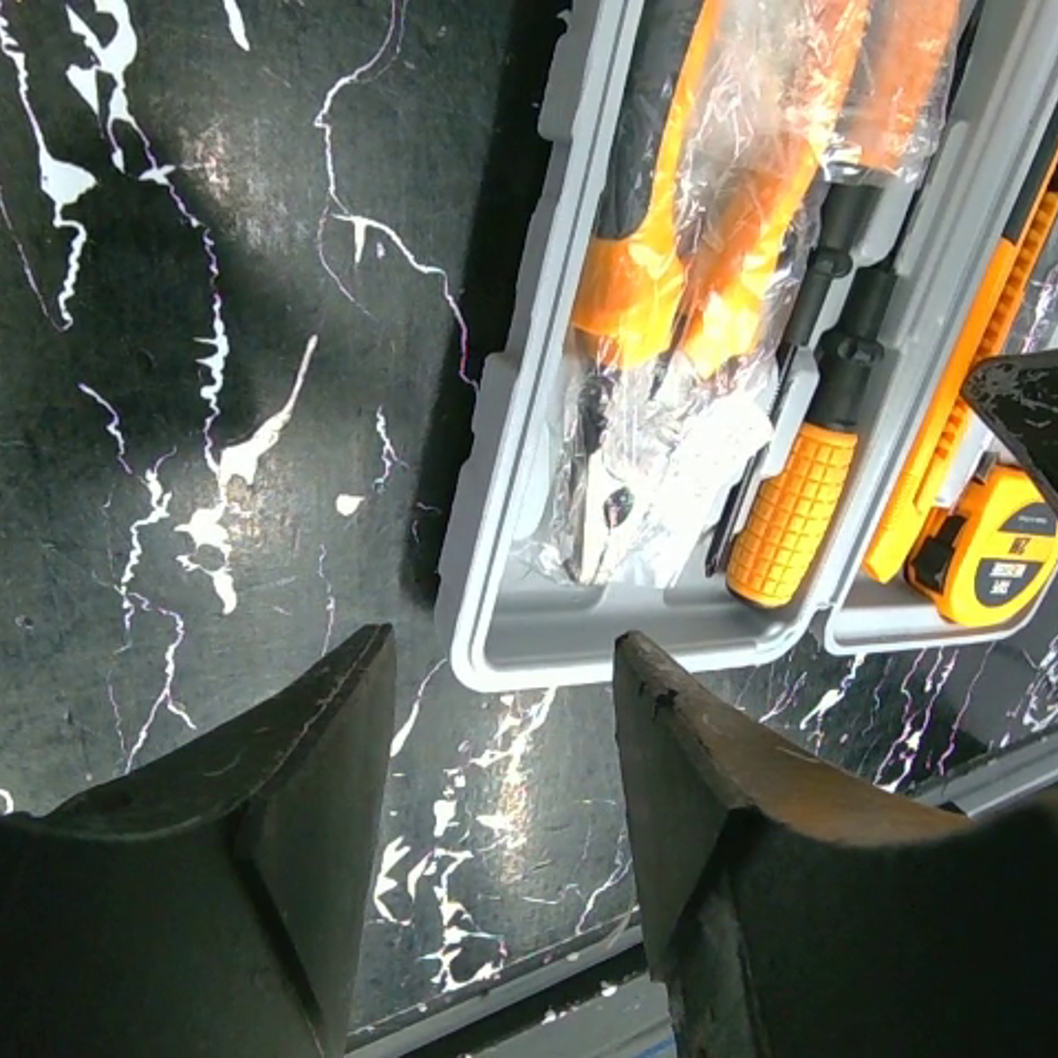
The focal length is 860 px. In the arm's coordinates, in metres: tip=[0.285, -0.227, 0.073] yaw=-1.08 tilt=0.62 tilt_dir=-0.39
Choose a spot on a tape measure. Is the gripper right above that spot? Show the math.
Tape measure: at (986, 556)
Going straight down, the gripper lands at: (373, 508)
Error right in the image ≈ 0.200 m
Error up in the image ≈ -0.049 m
Image right, in the arm's axes = (cos(yaw), sin(yaw)) = (cos(-1.08), sin(-1.08)) = (0.471, -0.882)
Image up, in the arm's axes = (-sin(yaw), cos(yaw)) = (0.882, 0.471)
Move = error right × image right + error up × image up = 0.200 × (0.471, -0.882) + (-0.049) × (0.882, 0.471) = (0.051, -0.199) m
Goal = tip + move = (0.285, -0.227) + (0.051, -0.199) = (0.336, -0.426) m
Distance to move = √(0.051² + (-0.199)²) = 0.205 m
Lined up (within 0.02 m)? 0.205 ≥ 0.02, so no
